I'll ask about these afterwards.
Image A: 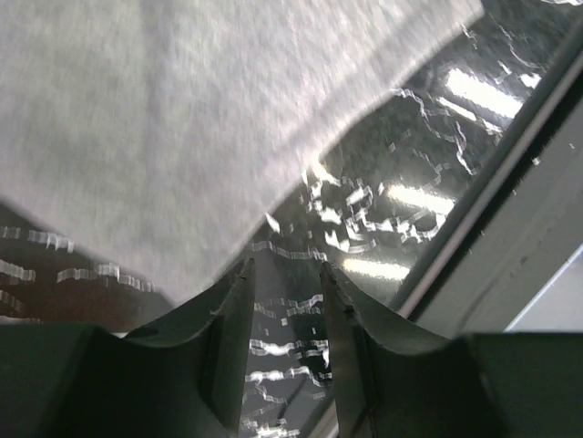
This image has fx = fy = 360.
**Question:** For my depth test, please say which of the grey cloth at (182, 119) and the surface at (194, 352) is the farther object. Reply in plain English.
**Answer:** When the grey cloth at (182, 119) and the surface at (194, 352) are compared by camera distance, the farther is the grey cloth at (182, 119).

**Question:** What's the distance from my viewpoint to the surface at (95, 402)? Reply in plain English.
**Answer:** The range from the camera to the surface at (95, 402) is 37 mm.

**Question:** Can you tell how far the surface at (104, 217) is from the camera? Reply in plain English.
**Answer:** From the viewpoint of this photo, the surface at (104, 217) is 154 mm away.

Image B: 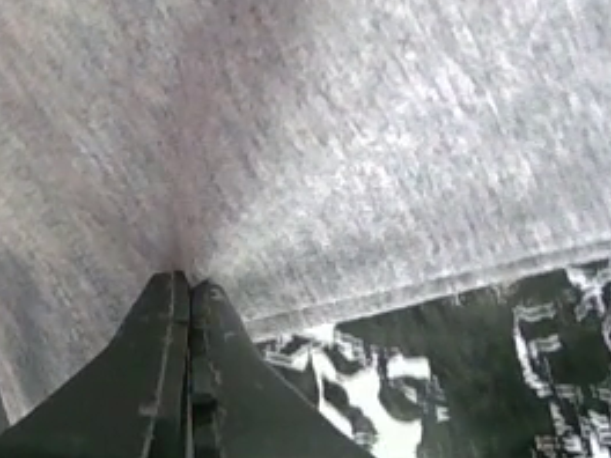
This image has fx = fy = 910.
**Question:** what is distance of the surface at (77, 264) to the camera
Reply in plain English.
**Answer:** Along the camera's viewing axis, the surface at (77, 264) is 156 mm out.

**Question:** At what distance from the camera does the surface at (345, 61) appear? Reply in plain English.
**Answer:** The surface at (345, 61) is at a depth of 130 mm.

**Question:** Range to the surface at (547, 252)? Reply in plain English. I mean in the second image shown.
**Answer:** The camera sees the surface at (547, 252) at a depth of 151 mm.

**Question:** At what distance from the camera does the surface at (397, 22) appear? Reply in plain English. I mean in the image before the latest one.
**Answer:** The surface at (397, 22) is at a depth of 129 mm.

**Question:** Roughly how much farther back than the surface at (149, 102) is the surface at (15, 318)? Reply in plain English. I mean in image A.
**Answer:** The depth of the surface at (15, 318) exceeds that of the surface at (149, 102) by 57 mm.

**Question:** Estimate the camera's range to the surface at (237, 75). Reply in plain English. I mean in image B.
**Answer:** From the lens, the surface at (237, 75) is about 133 mm away.

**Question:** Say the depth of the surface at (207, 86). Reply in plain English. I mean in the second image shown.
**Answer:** The range from the camera to the surface at (207, 86) is 134 mm.

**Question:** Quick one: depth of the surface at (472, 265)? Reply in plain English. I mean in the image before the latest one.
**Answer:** The camera sees the surface at (472, 265) at a depth of 290 mm.

